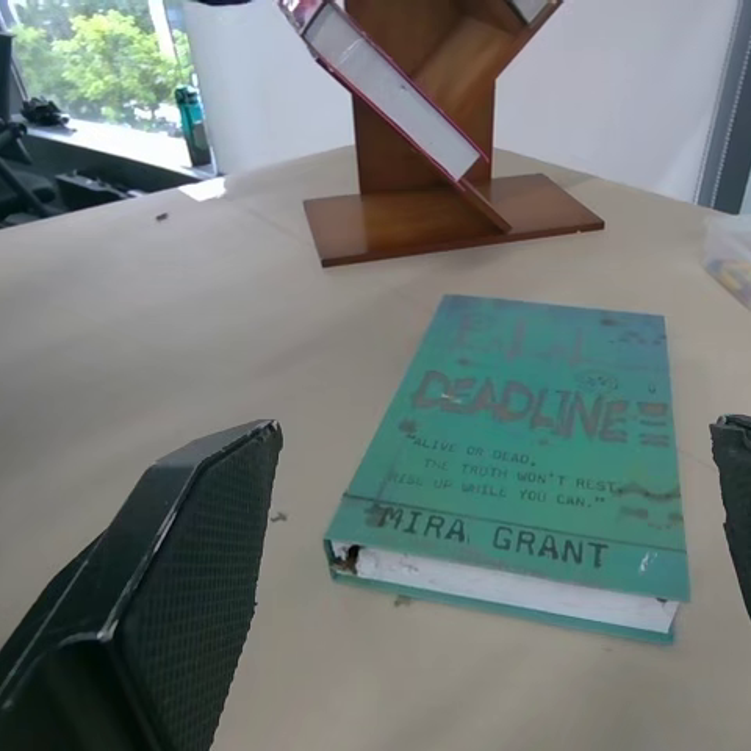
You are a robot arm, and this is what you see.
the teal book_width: 15.4 cm
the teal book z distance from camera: 29.3 cm
